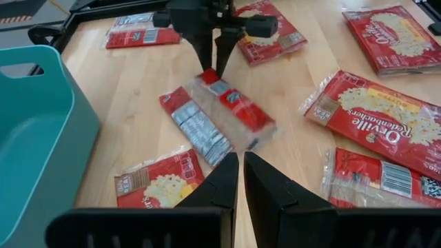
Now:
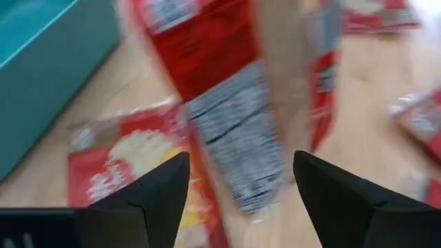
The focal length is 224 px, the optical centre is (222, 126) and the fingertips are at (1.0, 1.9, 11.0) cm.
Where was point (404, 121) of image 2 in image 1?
[310, 115]
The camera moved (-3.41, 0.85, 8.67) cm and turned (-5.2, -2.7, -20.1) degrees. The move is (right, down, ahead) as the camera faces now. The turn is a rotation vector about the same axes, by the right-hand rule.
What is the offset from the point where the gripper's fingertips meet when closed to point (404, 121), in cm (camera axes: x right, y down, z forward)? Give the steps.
Same point in image 1: (310, 115)
Lens distortion: small
With the camera's turn undone = (310, 115) rotated by (5.2, 2.7, 20.1) degrees = (324, 128)
Parallax in x = 324 − 404 = -80 px
Pixels from centre = 324 − 222 = 102 px
Depth = (focal length × move right − pixels from centre × move ahead) / parallax = (224 × (-3.41) − 102 × 8.67) / (-80) = (-763.84 − 884.34) / (-80) = -1648.18 / (-80) = 20.6 cm
Right of the camera ≈ 17.0 cm
Down from the camera ≈ -0.5 cm
Offset = (right, down, depth) − fingertips = (17.0, -0.5, 20.6) − (1.0, 1.9, 11.0) = (16.0, -2.4, 9.6) cm
Between the fingers? no
